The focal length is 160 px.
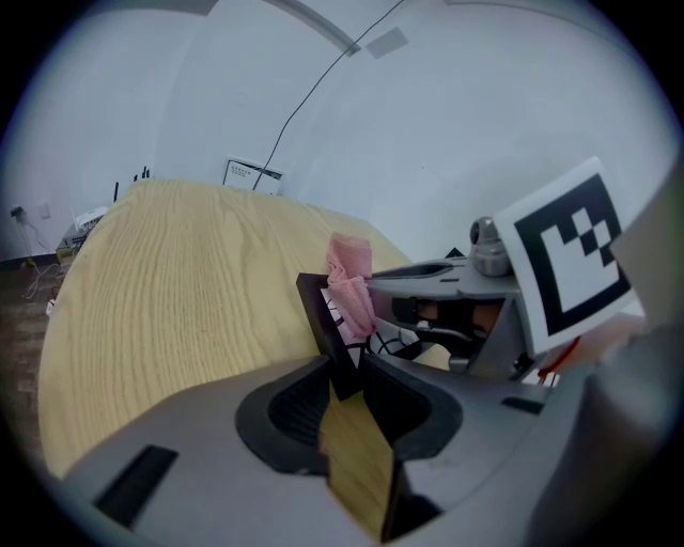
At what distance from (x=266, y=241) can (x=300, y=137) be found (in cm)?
83.2

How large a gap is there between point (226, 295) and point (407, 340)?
0.601 feet

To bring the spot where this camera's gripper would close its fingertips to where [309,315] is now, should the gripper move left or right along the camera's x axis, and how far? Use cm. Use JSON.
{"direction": "left", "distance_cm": 3.7}

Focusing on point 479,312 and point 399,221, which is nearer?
point 479,312

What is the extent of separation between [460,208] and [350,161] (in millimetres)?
469

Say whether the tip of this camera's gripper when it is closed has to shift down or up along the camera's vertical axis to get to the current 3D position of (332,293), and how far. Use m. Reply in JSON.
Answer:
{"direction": "up", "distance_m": 0.035}

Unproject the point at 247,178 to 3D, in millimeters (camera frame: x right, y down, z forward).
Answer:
(-470, -463, 657)

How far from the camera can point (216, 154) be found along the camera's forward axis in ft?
1.751

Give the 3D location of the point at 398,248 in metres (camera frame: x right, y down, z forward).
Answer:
(0.170, -0.077, 0.484)

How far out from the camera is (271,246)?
18.7 centimetres

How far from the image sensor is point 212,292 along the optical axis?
4.17 inches

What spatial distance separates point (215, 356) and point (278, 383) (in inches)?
2.00

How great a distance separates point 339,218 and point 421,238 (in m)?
0.242

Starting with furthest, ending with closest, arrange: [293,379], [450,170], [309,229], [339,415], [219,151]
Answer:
[219,151] > [450,170] > [309,229] > [339,415] > [293,379]

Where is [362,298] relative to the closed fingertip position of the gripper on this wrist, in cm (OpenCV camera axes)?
(0.8, -3.3, 1.8)

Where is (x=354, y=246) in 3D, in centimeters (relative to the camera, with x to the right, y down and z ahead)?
(1.0, -2.5, 14.6)

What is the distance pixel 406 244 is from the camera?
0.467 meters

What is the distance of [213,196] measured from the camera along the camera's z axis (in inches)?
7.88

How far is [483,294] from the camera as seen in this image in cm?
6.7

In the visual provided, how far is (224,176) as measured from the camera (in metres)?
0.632

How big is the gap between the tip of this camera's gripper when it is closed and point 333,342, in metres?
0.018

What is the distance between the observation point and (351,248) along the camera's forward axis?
0.483 ft

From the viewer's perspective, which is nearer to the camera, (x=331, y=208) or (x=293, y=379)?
(x=293, y=379)

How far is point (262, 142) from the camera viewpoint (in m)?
0.609

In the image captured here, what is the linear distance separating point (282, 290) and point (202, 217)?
14.5 centimetres

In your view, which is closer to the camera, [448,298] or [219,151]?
[448,298]

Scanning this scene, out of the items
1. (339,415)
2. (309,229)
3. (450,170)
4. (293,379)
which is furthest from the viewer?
(450,170)
